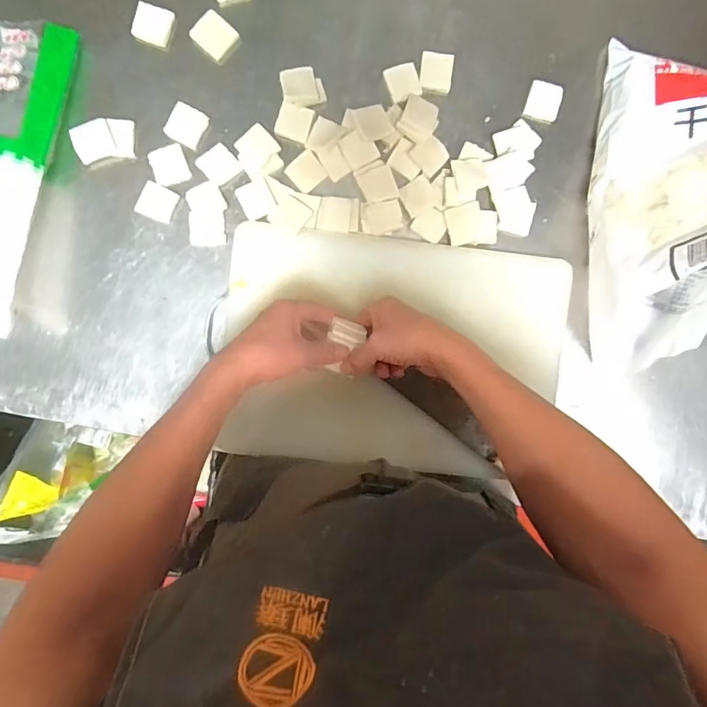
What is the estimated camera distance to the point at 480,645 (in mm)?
232

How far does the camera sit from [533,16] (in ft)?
2.057

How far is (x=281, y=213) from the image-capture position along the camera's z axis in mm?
611

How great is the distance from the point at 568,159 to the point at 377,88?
0.881 ft

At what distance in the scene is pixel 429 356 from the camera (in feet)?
1.578

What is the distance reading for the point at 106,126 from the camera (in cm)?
60.8

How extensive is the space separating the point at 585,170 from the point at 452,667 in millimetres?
629

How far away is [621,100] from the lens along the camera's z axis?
1.956 feet

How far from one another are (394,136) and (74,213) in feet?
1.394

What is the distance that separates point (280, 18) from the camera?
2.042ft

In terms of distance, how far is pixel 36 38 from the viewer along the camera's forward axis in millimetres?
585

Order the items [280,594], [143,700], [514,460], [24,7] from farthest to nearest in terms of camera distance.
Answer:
1. [24,7]
2. [514,460]
3. [280,594]
4. [143,700]

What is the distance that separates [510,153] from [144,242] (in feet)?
1.592

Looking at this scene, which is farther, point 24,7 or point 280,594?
point 24,7

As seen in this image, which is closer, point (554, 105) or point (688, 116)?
point (688, 116)

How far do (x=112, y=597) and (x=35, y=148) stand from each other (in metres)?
0.516

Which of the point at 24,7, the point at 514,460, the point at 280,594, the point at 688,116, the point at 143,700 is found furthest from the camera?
the point at 24,7

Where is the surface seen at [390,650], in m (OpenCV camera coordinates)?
(0.018, 0.144, 0.236)

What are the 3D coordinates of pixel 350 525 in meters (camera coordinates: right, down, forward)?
(-0.002, 0.107, 0.301)

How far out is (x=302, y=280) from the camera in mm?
607

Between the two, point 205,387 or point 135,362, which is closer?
point 205,387

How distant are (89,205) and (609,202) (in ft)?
2.165

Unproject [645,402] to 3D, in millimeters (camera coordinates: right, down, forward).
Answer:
(394, 66, 653)
